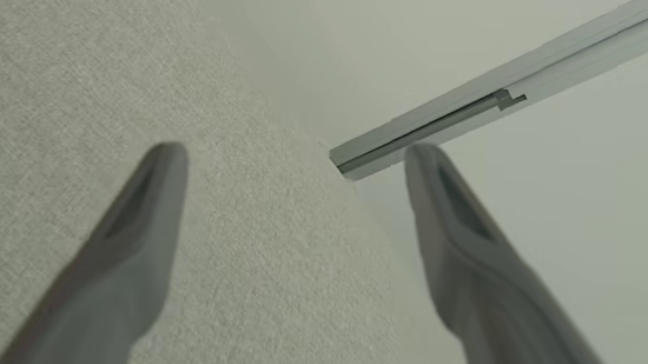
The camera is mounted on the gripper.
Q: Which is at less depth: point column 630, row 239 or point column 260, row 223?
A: The nearer one is point column 260, row 223.
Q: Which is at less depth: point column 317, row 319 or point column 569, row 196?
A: The nearer one is point column 317, row 319.
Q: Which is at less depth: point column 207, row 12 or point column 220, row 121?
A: The nearer one is point column 220, row 121.
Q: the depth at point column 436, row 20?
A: Around 685 millimeters.
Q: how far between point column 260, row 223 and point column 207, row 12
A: That's roughly 168 millimeters.
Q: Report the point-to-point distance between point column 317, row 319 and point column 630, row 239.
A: My estimate is 651 millimeters.
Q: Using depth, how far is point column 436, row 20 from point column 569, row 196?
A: That's roughly 314 millimeters.
